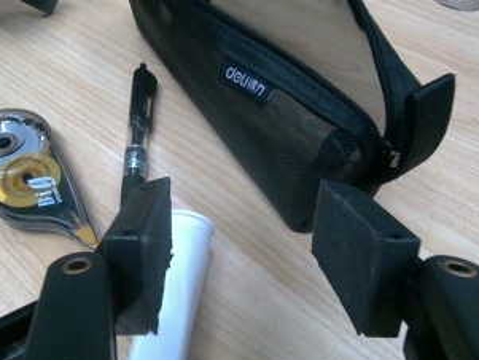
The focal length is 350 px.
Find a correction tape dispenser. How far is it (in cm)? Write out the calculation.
Position in the image: (7, 160)
Endpoints: (1, 216), (61, 156)
Size in pixels = √((61 − 1)² + (216 − 156)²) = 85 px
Actual size ≈ 3.9 cm
Distance = focal length × actual size / size in pixels = 350 × 3.9 / 85 = 16.1 cm
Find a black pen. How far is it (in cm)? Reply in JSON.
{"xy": [144, 91], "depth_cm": 21.0}
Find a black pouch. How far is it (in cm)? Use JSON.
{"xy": [288, 69], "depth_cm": 13.0}
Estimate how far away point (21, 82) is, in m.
0.223
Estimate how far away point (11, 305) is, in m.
0.146
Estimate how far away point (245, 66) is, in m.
0.134
